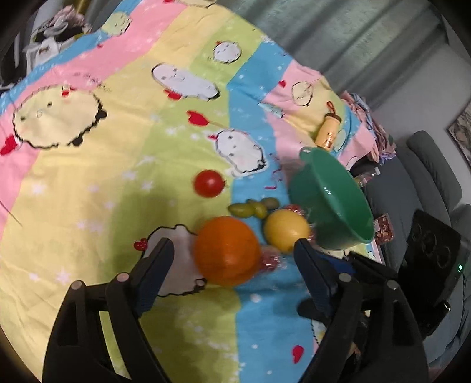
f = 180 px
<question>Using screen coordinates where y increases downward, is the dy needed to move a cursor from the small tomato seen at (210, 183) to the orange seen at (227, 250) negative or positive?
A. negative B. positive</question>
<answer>B</answer>
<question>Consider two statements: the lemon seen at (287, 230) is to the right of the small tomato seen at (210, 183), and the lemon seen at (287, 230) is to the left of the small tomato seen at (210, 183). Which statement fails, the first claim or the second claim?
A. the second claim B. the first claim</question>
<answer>A</answer>
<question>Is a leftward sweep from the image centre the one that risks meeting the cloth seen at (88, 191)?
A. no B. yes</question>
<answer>B</answer>
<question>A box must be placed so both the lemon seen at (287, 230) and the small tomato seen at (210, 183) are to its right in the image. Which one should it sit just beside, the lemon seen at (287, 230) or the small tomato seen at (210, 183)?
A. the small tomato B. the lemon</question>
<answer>A</answer>
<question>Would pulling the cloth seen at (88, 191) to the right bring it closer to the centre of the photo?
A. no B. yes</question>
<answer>B</answer>
